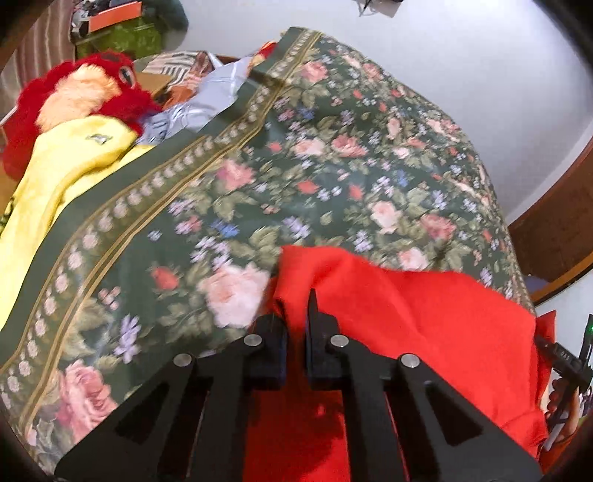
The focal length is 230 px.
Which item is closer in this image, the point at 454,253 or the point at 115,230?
the point at 115,230

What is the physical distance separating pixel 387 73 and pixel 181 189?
58.5cm

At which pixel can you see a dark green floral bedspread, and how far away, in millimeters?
[297, 167], 276 millimeters

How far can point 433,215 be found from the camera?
0.26m

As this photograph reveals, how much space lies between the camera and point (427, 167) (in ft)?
1.17

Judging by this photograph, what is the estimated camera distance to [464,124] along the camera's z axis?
1042 mm

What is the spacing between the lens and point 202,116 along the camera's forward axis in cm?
26.5

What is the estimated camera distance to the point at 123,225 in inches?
5.24

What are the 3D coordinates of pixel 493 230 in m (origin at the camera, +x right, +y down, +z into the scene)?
(0.293, -0.014, 0.248)

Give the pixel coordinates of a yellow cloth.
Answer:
(56, 178)

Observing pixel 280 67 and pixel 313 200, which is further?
pixel 280 67

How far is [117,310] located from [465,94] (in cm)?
163.5

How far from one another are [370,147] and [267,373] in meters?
0.41

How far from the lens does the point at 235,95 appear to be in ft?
0.93

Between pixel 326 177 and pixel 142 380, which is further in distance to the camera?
pixel 326 177

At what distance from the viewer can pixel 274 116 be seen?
0.33m

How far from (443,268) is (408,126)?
1.177 feet

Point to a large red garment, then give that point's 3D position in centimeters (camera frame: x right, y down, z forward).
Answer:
[426, 315], at (10.9, 6.4, 16.2)

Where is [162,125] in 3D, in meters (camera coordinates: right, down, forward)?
(-0.232, -0.196, 0.307)

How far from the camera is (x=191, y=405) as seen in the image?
50 mm

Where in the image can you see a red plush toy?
(93, 93)
